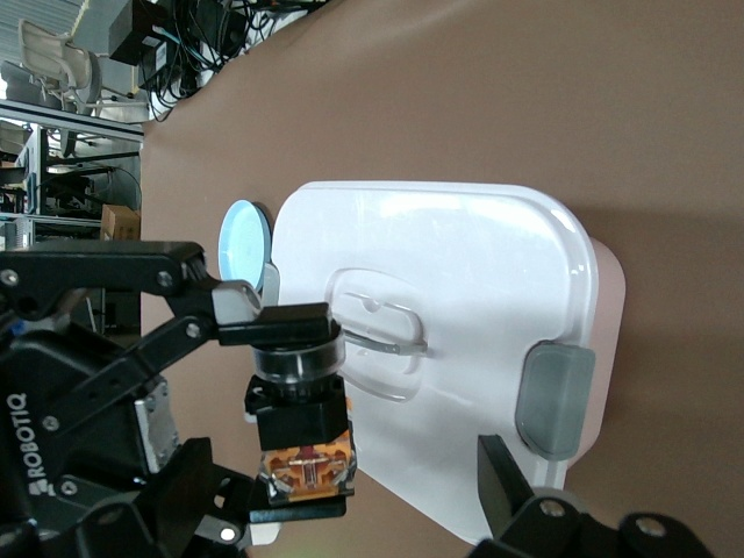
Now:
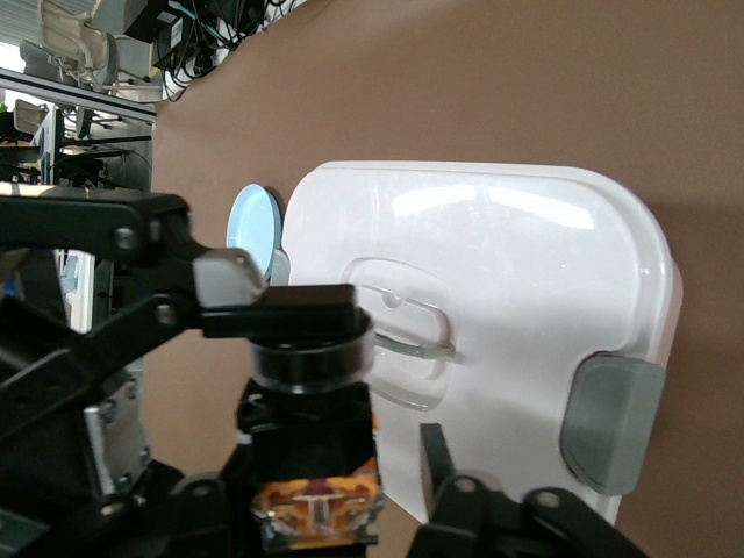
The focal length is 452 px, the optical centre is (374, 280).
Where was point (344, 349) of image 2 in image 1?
[321, 349]
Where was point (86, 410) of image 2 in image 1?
[136, 403]
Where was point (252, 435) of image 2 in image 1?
[257, 416]
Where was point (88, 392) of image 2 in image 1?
[138, 389]
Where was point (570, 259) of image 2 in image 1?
[516, 265]
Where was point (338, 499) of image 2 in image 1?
[323, 462]
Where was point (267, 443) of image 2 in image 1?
[268, 421]
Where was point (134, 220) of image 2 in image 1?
[170, 266]
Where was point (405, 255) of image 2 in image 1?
[382, 265]
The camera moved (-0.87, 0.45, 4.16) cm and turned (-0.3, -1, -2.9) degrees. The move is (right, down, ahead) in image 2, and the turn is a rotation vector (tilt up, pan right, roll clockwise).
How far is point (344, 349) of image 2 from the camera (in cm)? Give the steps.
In image 1: (321, 349)
Lens distortion: small
Corrected for the turn = (321, 349) rotated by (0.3, 1, 2.9) degrees = (326, 344)
Parallax in x = 326 - 344 = -18 px
Pixels from centre = 326 - 374 = -48 px
Depth = (focal length * move right - pixels from centre * move ahead) / parallax = (452 * (-0.87) - (-48) * 4.16) / (-18) = (-393.24 - (-199.68)) / (-18) = -193.56 / (-18) = 10.8 cm
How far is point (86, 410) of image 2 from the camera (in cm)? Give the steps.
In image 1: (136, 403)
Lens distortion: small
Corrected for the turn = (136, 403) rotated by (0.3, 1, 2.9) degrees = (141, 387)
Parallax in x = 141 - 86 = 55 px
Pixels from centre = 141 - 374 = -233 px
Depth = (focal length * move right - pixels from centre * move ahead) / parallax = (452 * (-0.87) - (-233) * 4.16) / 55 = (-393.24 - (-969.28)) / 55 = 576.04 / 55 = 10.5 cm
